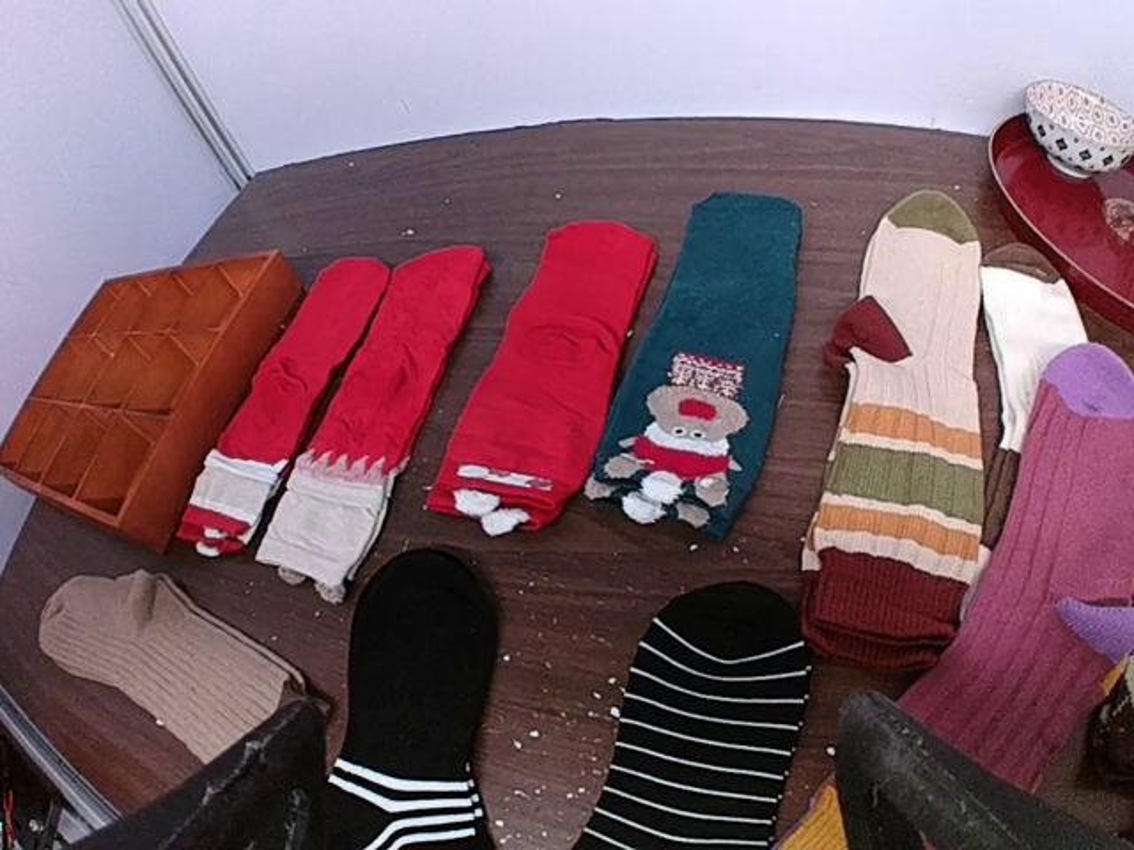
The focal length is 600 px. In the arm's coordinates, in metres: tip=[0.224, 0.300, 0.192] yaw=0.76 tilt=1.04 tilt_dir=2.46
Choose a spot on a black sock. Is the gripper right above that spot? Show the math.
Black sock: at (714, 700)
Going straight down, the gripper lands at: (675, 770)
Offset right in the picture ≈ 0.020 m
Offset up in the picture ≈ 0.031 m
Picture right, in the arm's axes = (cos(yaw), sin(yaw)) = (cos(0.76), sin(0.76)) = (0.725, 0.689)
Picture up, in the arm's axes = (-sin(yaw), cos(yaw)) = (-0.689, 0.725)
Move = offset right × picture right + offset up × picture up = 0.020 × (0.725, 0.689) + 0.031 × (-0.689, 0.725) = (-0.007, 0.036) m
Target = tip + move = (0.224, 0.300) + (-0.007, 0.036) = (0.217, 0.336) m
Distance to move = √((-0.007)² + 0.036²) = 0.037 m
Lined up (within 0.02 m)? 0.037 ≥ 0.02, so no
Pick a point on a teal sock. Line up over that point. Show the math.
Teal sock: at (691, 420)
Going straight down, the gripper lands at: (675, 770)
Offset right in the picture ≈ 0.024 m
Offset up in the picture ≈ 0.182 m
Picture right, in the arm's axes = (cos(yaw), sin(yaw)) = (cos(0.76), sin(0.76)) = (0.725, 0.689)
Picture up, in the arm's axes = (-sin(yaw), cos(yaw)) = (-0.689, 0.725)
Move = offset right × picture right + offset up × picture up = 0.024 × (0.725, 0.689) + 0.182 × (-0.689, 0.725) = (-0.108, 0.148) m
Target = tip + move = (0.224, 0.300) + (-0.108, 0.148) = (0.116, 0.448) m
Distance to move = √((-0.108)² + 0.148²) = 0.183 m
Already lined up (within 0.02 m)? 0.183 ≥ 0.02, so no
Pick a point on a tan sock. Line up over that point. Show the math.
Tan sock: at (128, 633)
Going straight down, the gripper lands at: (675, 770)
Offset right in the picture ≈ -0.367 m
Offset up in the picture ≈ 0.061 m
Picture right, in the arm's axes = (cos(yaw), sin(yaw)) = (cos(0.76), sin(0.76)) = (0.725, 0.689)
Picture up, in the arm's axes = (-sin(yaw), cos(yaw)) = (-0.689, 0.725)
Move = offset right × picture right + offset up × picture up = -0.367 × (0.725, 0.689) + 0.061 × (-0.689, 0.725) = (-0.308, -0.209) m
Target = tip + move = (0.224, 0.300) + (-0.308, -0.209) = (-0.084, 0.091) m
Distance to move = √((-0.308)² + (-0.209)²) = 0.372 m
Already lined up (within 0.02 m)? 0.372 ≥ 0.02, so no
